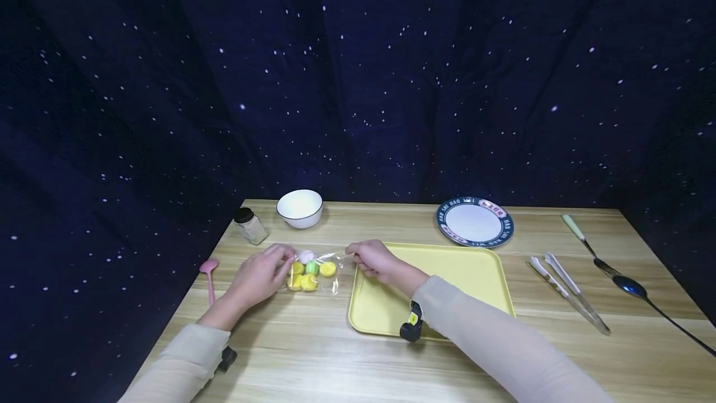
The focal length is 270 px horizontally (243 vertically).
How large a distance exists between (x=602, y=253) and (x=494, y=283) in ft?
0.89

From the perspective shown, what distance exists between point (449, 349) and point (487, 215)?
0.36m

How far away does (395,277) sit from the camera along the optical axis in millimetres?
495

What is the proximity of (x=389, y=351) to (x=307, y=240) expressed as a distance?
320 mm

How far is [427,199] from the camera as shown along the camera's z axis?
0.75 meters

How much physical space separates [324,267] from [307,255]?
0.05m

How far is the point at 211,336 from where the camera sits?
40.2cm

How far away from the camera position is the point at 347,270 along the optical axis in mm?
592

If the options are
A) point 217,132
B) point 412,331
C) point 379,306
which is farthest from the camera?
point 217,132

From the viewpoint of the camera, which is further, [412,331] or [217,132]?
[217,132]

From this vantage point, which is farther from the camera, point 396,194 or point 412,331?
point 396,194

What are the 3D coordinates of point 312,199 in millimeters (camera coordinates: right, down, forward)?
(-130, -11, 692)

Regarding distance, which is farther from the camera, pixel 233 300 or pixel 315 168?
pixel 315 168

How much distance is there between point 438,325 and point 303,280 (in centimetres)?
28.1

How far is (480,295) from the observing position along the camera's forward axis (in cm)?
52.7

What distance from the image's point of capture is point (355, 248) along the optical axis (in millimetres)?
530

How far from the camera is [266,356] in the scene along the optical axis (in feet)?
1.60

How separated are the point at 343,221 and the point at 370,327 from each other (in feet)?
0.98

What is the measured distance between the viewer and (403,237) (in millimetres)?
657

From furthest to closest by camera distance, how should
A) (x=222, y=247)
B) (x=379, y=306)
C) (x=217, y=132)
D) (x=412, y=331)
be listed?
1. (x=222, y=247)
2. (x=217, y=132)
3. (x=379, y=306)
4. (x=412, y=331)

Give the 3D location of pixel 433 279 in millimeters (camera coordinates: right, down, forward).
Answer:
(111, 136, 442)

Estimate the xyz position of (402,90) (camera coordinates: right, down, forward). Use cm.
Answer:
(7.0, -23.1, 51.0)

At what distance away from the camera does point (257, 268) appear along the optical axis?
48.7cm
